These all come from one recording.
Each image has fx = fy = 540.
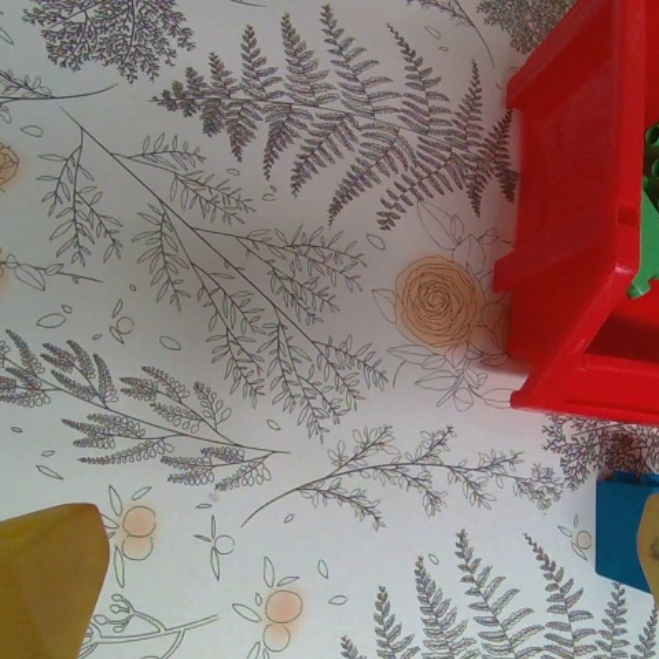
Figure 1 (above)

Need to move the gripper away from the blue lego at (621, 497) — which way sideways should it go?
left
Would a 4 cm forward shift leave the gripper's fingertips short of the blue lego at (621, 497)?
Yes.
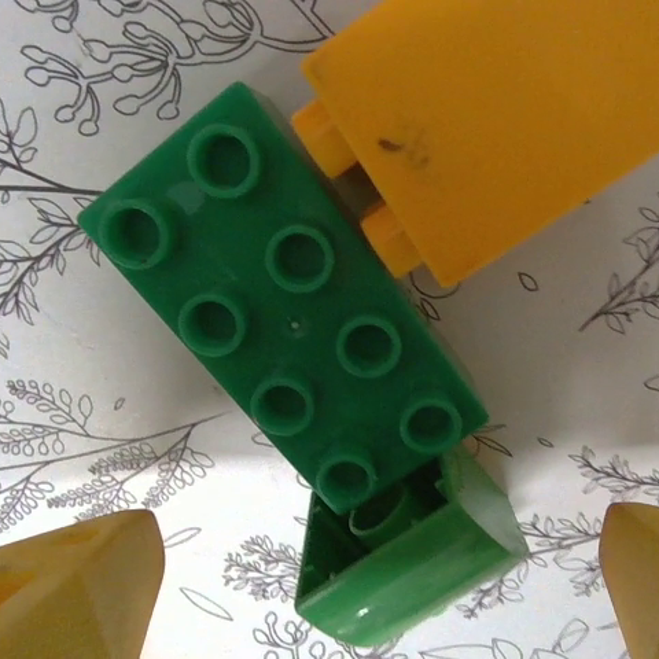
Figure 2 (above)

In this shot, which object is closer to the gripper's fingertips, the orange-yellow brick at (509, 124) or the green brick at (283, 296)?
green brick
